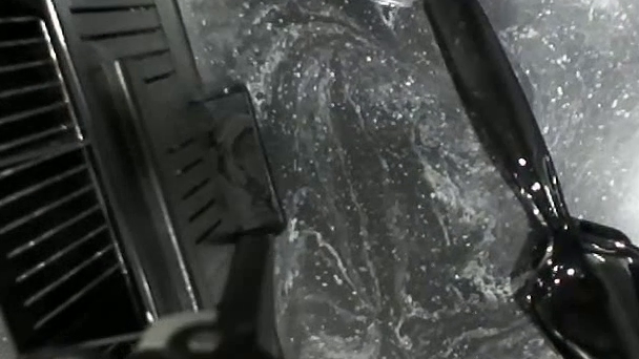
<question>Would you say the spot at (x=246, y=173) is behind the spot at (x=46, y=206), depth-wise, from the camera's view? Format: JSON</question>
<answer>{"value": true}</answer>
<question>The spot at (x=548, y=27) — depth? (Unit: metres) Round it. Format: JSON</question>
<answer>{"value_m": 0.34}</answer>
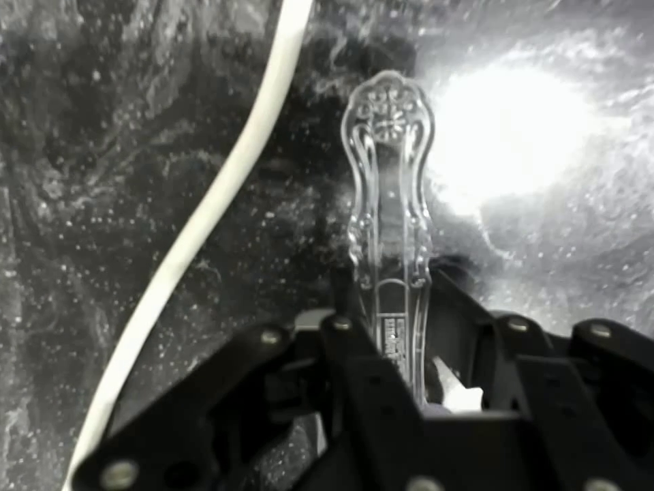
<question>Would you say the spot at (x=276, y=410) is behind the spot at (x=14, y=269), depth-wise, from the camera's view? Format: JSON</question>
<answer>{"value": false}</answer>
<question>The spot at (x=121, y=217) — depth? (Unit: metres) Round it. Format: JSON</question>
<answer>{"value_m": 0.19}</answer>
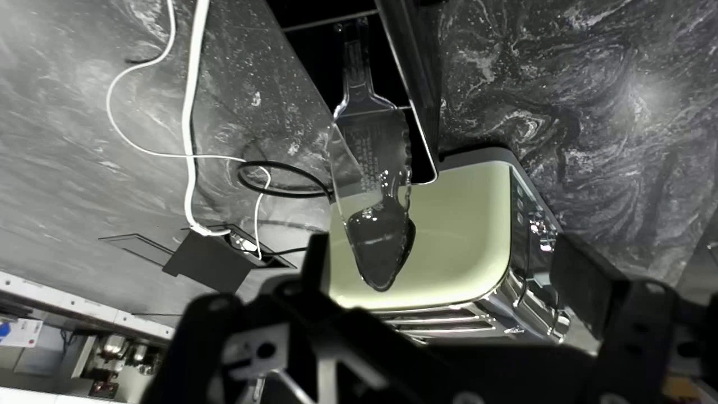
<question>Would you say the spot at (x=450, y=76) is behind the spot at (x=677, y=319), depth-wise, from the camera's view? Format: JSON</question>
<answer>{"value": true}</answer>
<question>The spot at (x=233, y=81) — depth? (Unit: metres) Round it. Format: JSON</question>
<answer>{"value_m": 0.42}</answer>
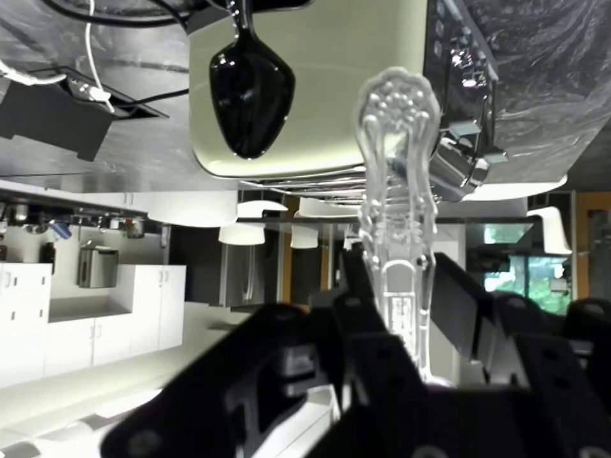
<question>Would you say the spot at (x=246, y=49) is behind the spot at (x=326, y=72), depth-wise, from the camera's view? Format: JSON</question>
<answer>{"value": false}</answer>
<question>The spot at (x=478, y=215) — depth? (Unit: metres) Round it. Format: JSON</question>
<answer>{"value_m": 2.59}</answer>
